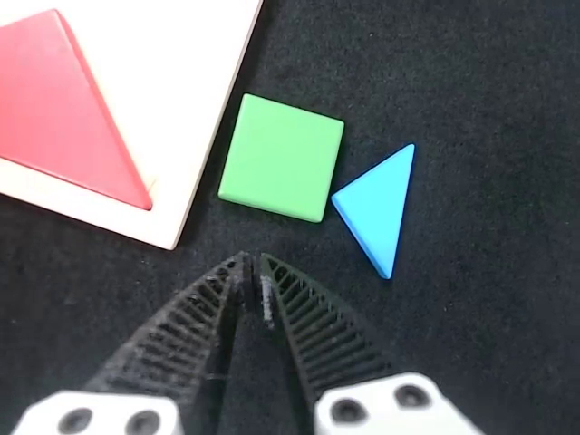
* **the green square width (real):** 3.7 cm.
